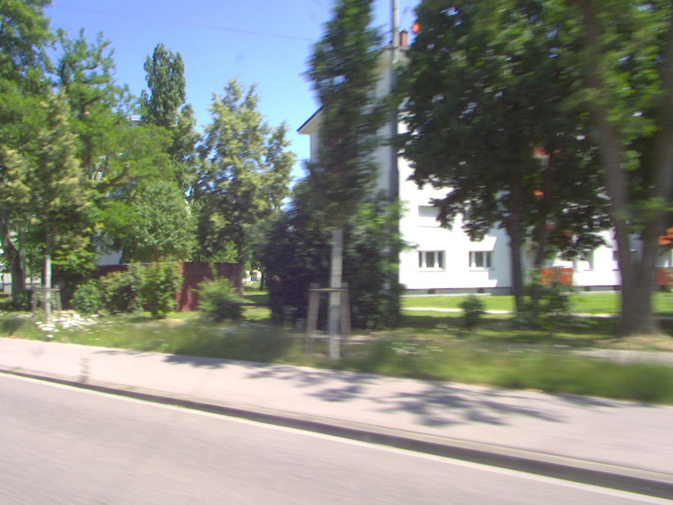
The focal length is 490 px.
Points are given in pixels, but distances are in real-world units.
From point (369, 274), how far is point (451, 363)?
5519 mm

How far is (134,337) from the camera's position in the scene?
1032cm

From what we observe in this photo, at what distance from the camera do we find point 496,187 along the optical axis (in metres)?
16.1

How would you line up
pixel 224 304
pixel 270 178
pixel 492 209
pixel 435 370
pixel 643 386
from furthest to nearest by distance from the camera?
1. pixel 270 178
2. pixel 492 209
3. pixel 224 304
4. pixel 435 370
5. pixel 643 386

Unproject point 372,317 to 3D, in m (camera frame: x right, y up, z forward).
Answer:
(0.91, -1.63, 12.82)

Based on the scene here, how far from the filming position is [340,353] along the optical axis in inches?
353

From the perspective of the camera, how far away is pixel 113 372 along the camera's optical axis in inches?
294

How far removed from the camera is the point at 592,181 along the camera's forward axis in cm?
1481

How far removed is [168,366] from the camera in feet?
26.1

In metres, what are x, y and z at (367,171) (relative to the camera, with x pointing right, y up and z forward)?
(0.51, 1.32, 8.50)

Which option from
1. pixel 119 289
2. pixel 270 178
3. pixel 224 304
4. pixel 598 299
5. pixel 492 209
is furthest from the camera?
pixel 598 299

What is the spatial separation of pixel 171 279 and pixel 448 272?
65.0 feet

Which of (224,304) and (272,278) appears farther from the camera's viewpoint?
(224,304)

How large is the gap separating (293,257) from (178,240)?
20563 millimetres

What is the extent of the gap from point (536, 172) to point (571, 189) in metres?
1.08

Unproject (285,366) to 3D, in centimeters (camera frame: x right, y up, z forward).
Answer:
(-84, -182, 799)

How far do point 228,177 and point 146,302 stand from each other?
8.00 m

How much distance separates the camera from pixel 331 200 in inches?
356

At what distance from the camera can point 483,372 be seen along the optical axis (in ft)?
23.3

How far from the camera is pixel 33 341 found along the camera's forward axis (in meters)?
11.1

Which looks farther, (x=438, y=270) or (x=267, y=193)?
(x=438, y=270)

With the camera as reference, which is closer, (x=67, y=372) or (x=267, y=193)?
(x=67, y=372)

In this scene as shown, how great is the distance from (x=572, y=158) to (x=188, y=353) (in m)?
13.3
